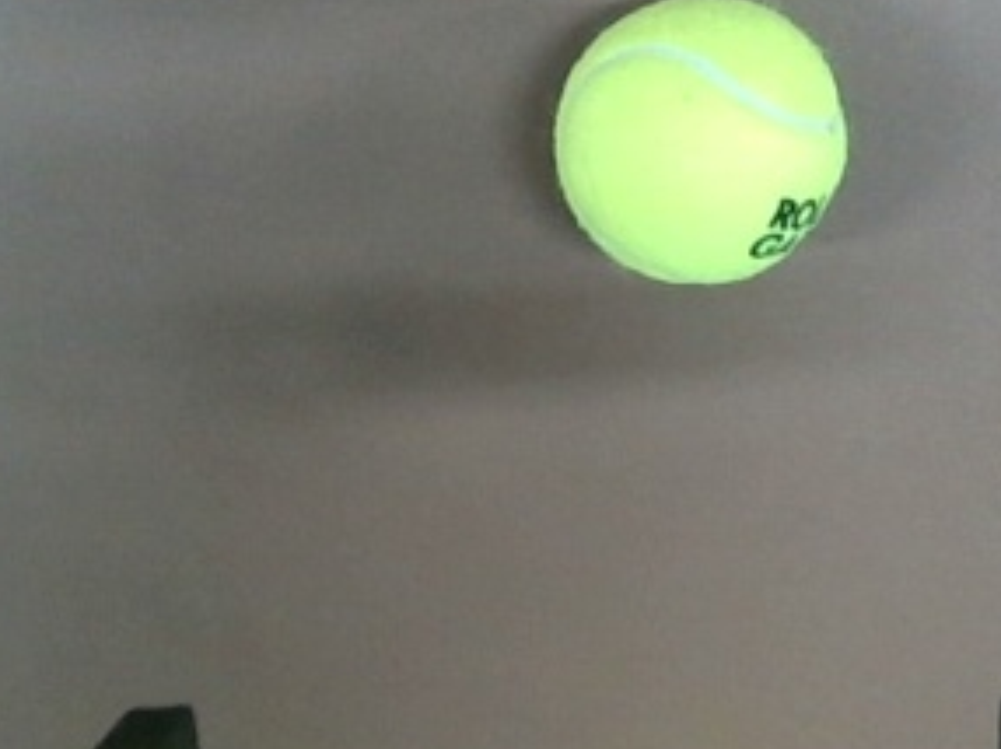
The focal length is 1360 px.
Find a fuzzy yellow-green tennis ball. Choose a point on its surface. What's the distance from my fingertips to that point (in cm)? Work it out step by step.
Where the fingertips would meet: at (601, 726), depth: about 16.4 cm
Fuzzy yellow-green tennis ball: at (701, 120), depth: about 29.7 cm
Ahead = object depth - fingertip depth = 29.7 - 16.4 = 13.3 cm
Right of the fingertips: about 1.3 cm
Down from the fingertips: about -8.4 cm
Distance = sqrt(ahead^2 + right^2 + down^2) = sqrt(13.3^2 + 1.3^2 + (-8.4)^2) = 15.8 cm
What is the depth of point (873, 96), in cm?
35.2
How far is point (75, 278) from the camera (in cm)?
36.2
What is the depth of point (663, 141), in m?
0.30
